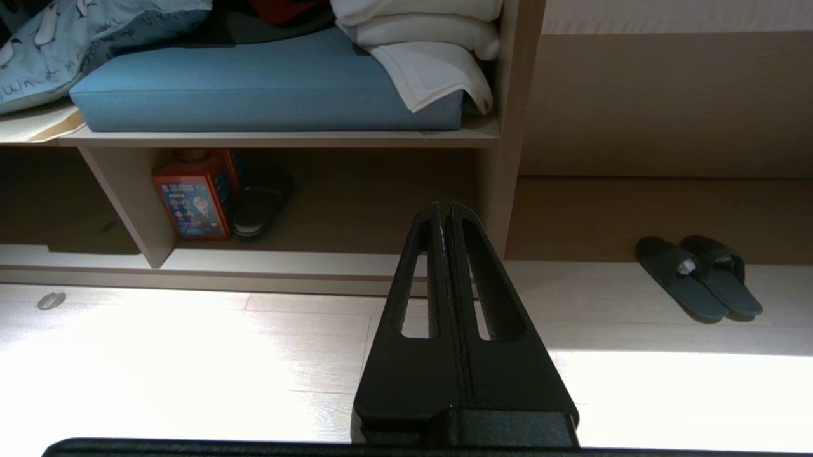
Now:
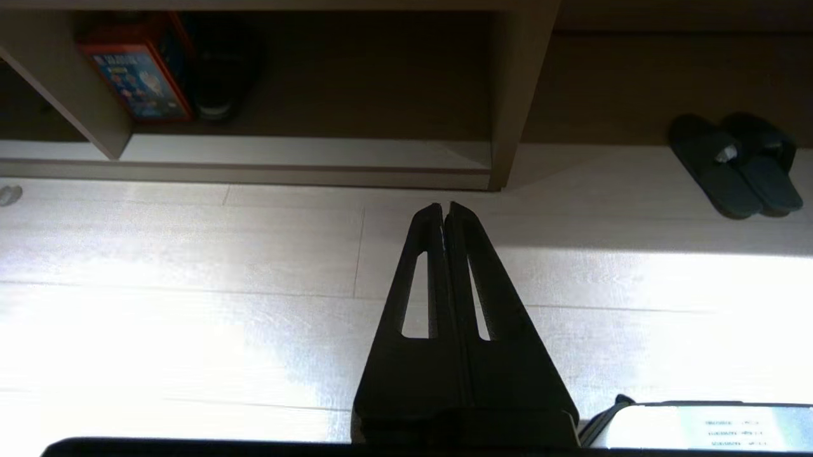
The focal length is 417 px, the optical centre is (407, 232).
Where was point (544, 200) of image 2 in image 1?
[532, 307]
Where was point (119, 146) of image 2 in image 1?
[161, 258]
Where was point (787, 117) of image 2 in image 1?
[734, 240]
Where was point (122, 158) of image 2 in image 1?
[162, 267]
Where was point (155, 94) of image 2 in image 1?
[202, 215]
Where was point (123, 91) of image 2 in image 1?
[176, 213]
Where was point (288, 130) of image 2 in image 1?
[308, 246]
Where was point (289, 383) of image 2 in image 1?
out of view
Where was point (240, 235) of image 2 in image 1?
[256, 337]
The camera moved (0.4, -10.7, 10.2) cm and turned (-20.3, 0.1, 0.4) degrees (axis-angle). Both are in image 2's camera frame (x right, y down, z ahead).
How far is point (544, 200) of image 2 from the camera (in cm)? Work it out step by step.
In image 1: (532, 307)
Lens distortion: small
Corrected for the turn = (532, 307) rotated by (20.3, -0.1, -0.4) degrees = (531, 157)
Shift in y = 157 - 200 = -43 px
Pixels from centre = 157 - 232 = -75 px
Depth = (focal length * move down - pixels from centre * move ahead) / shift = (417 * (-10.7) - (-75) * 10.2) / (-43) = (-4461.9 - (-765)) / (-43) = -3696.9 / (-43) = 86.0 cm
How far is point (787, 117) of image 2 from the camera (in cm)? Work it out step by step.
In image 1: (734, 240)
Lens distortion: small
Corrected for the turn = (734, 240) rotated by (20.3, -0.1, -0.4) degrees = (752, 84)
Shift in x = 752 - 787 = -35 px
Pixels from centre = 752 - 407 = 345 px
Depth = (focal length * move right - pixels from centre * move ahead) / shift = (417 * 0.4 - 345 * 10.2) / (-35) = (166.8 - 3519) / (-35) = -3352.2 / (-35) = 95.8 cm
